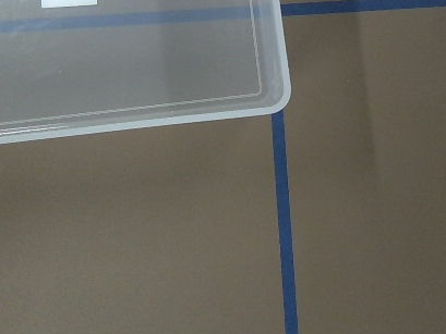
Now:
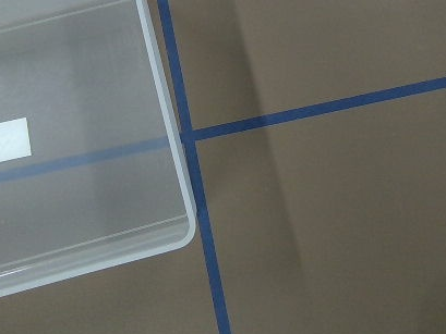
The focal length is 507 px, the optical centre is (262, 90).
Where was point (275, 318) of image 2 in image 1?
[339, 214]
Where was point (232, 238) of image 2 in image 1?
[305, 126]
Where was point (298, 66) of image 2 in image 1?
out of view
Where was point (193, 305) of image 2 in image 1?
[254, 187]
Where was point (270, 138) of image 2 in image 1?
[361, 26]
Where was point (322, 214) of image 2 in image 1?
[405, 115]
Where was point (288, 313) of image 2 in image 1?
[353, 211]
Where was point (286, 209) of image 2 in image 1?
[366, 104]
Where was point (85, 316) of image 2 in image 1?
[139, 182]
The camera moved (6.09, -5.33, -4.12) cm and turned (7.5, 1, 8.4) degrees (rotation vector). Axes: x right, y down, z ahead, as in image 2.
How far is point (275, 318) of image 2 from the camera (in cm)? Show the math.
In image 1: (339, 214)
Lens distortion: small
Corrected for the turn = (339, 214) rotated by (-7.5, -1, -8.4) degrees = (356, 274)
Shift in x = 356 - 275 = 81 px
Pixels from centre = 356 - 262 = 94 px
Depth = (focal length × move right - pixels from centre × move ahead) / shift = (507 × 6.09 - 94 × (-4.12)) / 81 = (3087.63 - (-387.28)) / 81 = 3474.91 / 81 = 42.9 cm
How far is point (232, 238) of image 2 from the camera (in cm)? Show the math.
In image 1: (305, 126)
Lens distortion: small
Corrected for the turn = (305, 126) rotated by (-7.5, -1, -8.4) degrees = (307, 187)
Shift in x = 307 - 232 = 75 px
Pixels from centre = 307 - 262 = 45 px
Depth = (focal length × move right - pixels from centre × move ahead) / shift = (507 × 6.09 - 45 × (-4.12)) / 75 = (3087.63 - (-185.4)) / 75 = 3273.03 / 75 = 43.6 cm
